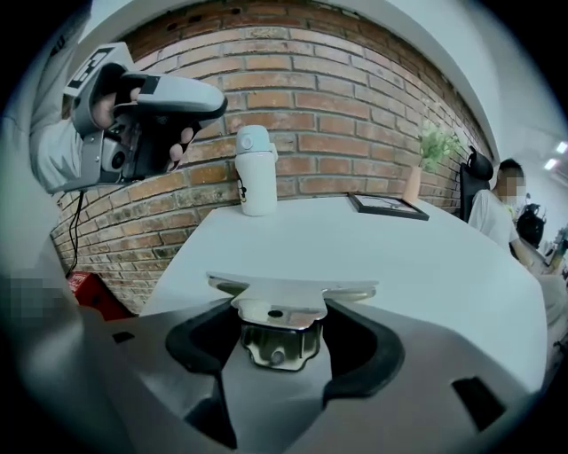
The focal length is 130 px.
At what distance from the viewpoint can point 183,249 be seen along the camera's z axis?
0.607 feet

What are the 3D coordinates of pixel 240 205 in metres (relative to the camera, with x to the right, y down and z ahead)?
(-0.119, -0.070, 0.358)

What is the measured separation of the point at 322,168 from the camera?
0.356 m

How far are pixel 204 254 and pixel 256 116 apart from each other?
0.332 metres

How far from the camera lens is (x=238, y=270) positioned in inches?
5.86

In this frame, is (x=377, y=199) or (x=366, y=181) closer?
(x=377, y=199)

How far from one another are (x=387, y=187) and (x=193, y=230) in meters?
0.692

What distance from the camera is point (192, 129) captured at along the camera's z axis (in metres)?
0.101

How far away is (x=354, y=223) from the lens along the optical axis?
242 mm

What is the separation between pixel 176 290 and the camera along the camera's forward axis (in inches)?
4.65

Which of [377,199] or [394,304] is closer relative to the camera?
[394,304]

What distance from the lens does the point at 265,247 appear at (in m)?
0.187

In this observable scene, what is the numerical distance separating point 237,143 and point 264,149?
56 millimetres

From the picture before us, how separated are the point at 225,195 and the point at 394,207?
0.459 meters

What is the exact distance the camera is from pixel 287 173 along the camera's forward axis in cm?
34.9

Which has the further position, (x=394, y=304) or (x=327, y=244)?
(x=327, y=244)

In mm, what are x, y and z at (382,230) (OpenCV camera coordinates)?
(181, 1, 212)
